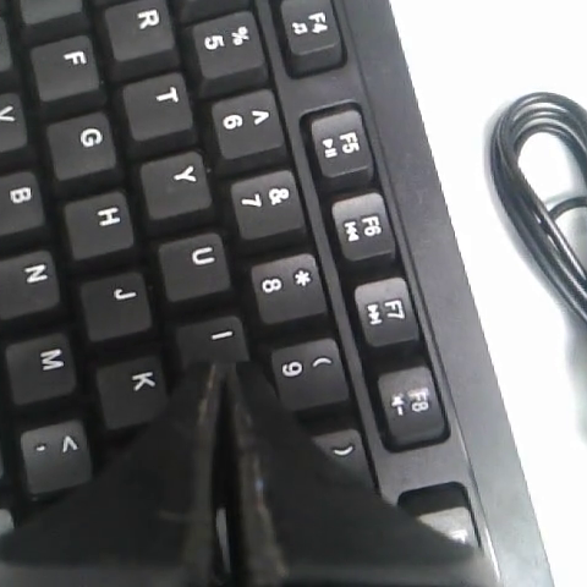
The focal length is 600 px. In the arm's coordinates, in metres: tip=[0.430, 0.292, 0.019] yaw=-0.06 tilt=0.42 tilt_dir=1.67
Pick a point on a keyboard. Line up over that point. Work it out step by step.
Keyboard: at (92, 196)
Where the gripper would land: (225, 427)
Offset right in the image ≈ -0.031 m
Offset up in the image ≈ 0.050 m
Image right, in the arm's axes = (cos(yaw), sin(yaw)) = (cos(-0.06), sin(-0.06)) = (0.998, -0.060)
Image up, in the arm's axes = (-sin(yaw), cos(yaw)) = (0.060, 0.998)
Move = offset right × image right + offset up × image up = -0.031 × (0.998, -0.060) + 0.050 × (0.060, 0.998) = (-0.028, 0.052) m
Goal = tip + move = (0.430, 0.292) + (-0.028, 0.052) = (0.402, 0.344) m
Length of the move = √((-0.028)² + 0.052²) = 0.059 m
Already lined up (within 0.02 m)? 0.059 ≥ 0.02, so no
